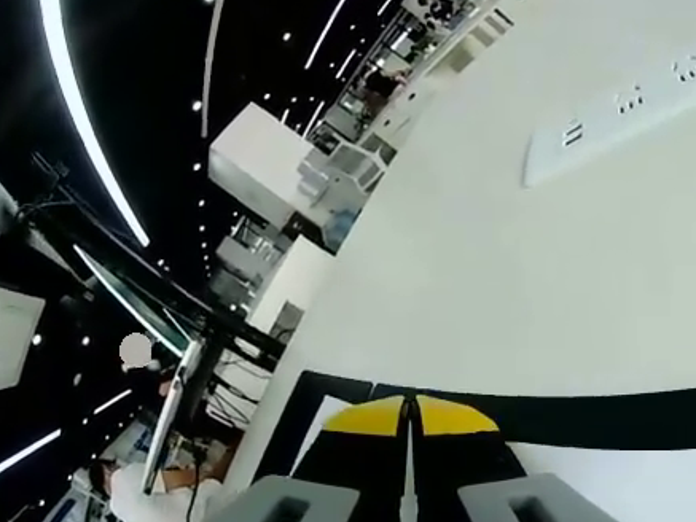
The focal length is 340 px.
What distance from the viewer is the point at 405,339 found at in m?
0.20

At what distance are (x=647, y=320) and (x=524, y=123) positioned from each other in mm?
204

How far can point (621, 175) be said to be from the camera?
0.10m

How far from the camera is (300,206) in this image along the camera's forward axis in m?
4.27

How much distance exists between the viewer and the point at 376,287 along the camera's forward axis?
303 millimetres

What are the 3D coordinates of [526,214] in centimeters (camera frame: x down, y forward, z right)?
(-2.5, 15.8, 9.3)

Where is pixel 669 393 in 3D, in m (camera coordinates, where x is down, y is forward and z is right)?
(0.035, 0.049, 0.077)

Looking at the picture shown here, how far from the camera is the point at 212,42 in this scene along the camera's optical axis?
2684 millimetres

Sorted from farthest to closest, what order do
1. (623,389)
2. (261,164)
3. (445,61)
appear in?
1. (261,164)
2. (445,61)
3. (623,389)

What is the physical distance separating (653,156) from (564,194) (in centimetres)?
5.1

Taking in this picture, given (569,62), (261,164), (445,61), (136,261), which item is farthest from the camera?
(261,164)

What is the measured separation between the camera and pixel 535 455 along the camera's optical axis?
7.2 centimetres

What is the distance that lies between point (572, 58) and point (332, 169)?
11.164ft

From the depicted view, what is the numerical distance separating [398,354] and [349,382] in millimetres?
60

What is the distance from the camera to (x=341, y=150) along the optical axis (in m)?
3.16

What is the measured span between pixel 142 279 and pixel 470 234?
59.5 centimetres

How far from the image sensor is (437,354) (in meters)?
0.16

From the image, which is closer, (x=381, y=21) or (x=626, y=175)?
(x=626, y=175)

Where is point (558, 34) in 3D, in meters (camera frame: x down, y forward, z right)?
(-0.262, 0.261, 0.226)

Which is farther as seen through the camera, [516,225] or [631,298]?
[516,225]

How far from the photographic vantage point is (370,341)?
24.5 centimetres

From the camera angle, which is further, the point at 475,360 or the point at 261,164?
the point at 261,164

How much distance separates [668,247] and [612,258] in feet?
0.08
